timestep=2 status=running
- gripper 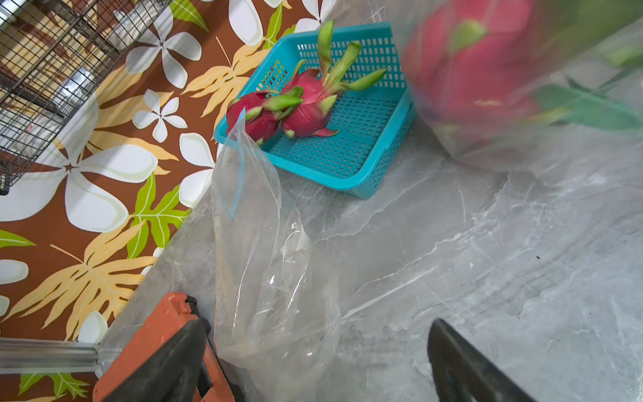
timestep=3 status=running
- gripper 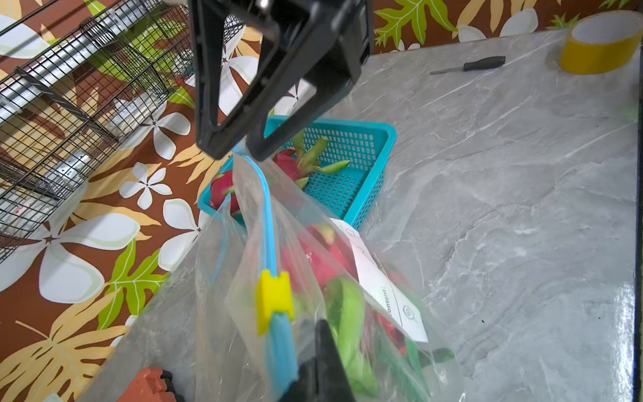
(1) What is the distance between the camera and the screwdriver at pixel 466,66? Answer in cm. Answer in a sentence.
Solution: The camera sees the screwdriver at pixel 466,66 at a depth of 55.4 cm.
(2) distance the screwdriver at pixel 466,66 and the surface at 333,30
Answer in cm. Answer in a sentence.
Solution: The vector from the screwdriver at pixel 466,66 to the surface at 333,30 has a length of 59.8 cm.
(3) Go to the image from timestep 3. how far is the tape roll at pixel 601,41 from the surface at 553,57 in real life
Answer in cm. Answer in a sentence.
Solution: A string stretched from the surface at 553,57 to the tape roll at pixel 601,41 would measure 8.3 cm.
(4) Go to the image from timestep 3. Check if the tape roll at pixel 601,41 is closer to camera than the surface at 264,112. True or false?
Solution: False.
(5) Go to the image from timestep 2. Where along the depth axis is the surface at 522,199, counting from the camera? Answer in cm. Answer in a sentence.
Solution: The picture puts the surface at 522,199 at a depth of 29.3 cm.
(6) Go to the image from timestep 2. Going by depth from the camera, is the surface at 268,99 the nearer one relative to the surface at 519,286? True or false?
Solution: False.
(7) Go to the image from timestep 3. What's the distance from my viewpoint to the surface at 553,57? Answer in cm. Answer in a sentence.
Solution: Seen from the camera, the surface at 553,57 lies at a depth of 49.1 cm.
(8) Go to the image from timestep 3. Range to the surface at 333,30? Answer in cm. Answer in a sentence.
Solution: The depth of the surface at 333,30 is 9.6 cm.
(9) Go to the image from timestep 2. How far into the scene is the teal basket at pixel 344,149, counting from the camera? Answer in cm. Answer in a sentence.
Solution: The estimated depth of the teal basket at pixel 344,149 from the camera is 44.4 cm.
